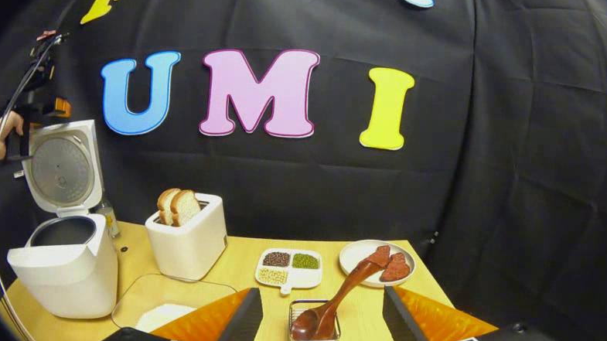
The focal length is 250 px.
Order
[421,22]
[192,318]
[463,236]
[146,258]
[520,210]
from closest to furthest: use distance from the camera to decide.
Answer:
1. [192,318]
2. [146,258]
3. [520,210]
4. [421,22]
5. [463,236]

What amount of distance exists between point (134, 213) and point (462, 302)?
4.451 feet

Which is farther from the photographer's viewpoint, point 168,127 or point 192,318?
point 168,127

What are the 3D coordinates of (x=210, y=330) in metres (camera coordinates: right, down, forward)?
(-0.044, 0.080, 0.084)

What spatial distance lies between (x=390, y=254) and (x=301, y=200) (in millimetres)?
347

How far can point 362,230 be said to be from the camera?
2.883ft

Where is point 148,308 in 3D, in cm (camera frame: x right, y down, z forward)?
(-32.1, 30.4, 35.2)

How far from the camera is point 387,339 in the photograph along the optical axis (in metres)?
0.331

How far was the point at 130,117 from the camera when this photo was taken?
0.667m

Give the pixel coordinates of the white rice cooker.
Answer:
(66, 272)

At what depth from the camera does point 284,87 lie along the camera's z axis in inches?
28.39

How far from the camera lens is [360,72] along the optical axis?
2.417ft

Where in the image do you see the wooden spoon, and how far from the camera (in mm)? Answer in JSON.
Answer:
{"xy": [340, 295], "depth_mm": 329}

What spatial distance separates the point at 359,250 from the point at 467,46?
1.012m

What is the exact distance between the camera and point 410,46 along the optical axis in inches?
28.80

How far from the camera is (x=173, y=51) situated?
2.096ft

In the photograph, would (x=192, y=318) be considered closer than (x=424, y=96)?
Yes

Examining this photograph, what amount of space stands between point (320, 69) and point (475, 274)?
102.8cm

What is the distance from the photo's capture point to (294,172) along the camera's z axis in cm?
79.2
